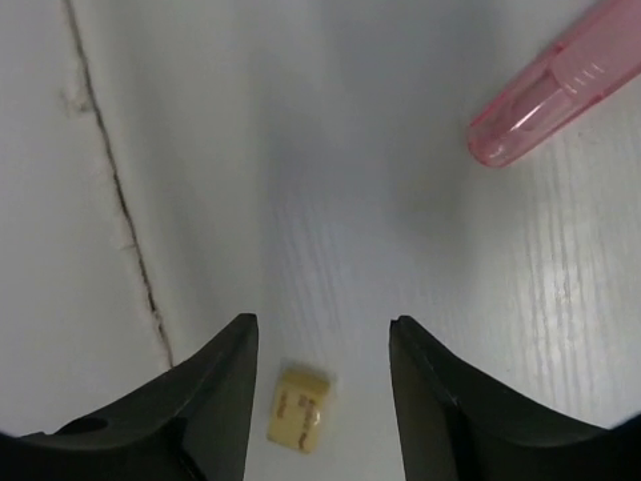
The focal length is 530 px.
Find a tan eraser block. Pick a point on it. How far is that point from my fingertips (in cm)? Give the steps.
Where the fingertips would meet: pixel (322, 326), depth ≈ 14.9 cm
Tan eraser block: pixel (300, 408), depth ≈ 23.5 cm
Forward = object depth - fingertip depth = 23.5 - 14.9 = 8.6 cm
Right of the fingertips ≈ -1.1 cm
Down from the fingertips ≈ 4.9 cm
Distance = √(forward² + right² + down²) = √(8.6² + (-1.1)² + 4.9²) = 10.0 cm
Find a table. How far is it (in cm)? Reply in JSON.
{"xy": [323, 321], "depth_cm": 23.2}
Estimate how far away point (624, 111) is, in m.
0.18
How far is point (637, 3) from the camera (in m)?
0.17
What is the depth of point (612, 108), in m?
0.18
